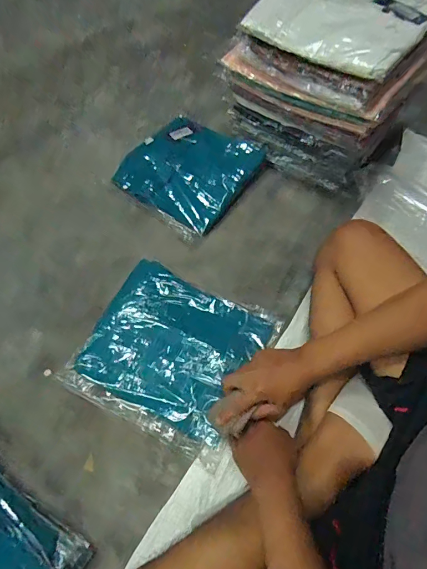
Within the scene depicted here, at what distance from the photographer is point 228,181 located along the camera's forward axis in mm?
768

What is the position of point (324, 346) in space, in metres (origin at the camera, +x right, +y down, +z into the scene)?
(0.156, 0.087, 0.511)

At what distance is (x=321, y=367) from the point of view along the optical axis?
0.50 metres

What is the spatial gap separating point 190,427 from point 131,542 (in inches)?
7.01

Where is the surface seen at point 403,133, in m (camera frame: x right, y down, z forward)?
(0.435, -0.345, 0.830)

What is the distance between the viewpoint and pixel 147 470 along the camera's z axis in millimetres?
580

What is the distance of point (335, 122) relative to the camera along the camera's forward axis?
648 mm

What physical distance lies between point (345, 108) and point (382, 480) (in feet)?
1.83

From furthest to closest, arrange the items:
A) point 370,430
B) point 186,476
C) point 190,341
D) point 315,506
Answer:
point 190,341 → point 186,476 → point 370,430 → point 315,506

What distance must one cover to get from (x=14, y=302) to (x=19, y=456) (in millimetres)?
290

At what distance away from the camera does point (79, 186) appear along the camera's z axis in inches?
31.32

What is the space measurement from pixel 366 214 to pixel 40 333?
0.68m

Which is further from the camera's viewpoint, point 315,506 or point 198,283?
point 198,283

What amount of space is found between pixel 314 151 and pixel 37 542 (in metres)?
0.79

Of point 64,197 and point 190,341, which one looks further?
point 64,197

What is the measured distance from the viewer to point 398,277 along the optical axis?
21.71 inches

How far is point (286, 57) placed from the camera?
2.018 feet

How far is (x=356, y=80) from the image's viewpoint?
1.867 feet

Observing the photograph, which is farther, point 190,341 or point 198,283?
point 198,283

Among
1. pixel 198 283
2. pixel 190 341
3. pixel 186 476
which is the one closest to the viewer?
pixel 186 476

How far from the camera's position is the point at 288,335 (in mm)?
647

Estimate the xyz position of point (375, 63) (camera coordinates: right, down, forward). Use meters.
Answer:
(0.247, -0.337, 0.554)

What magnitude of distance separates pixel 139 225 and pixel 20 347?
0.32m
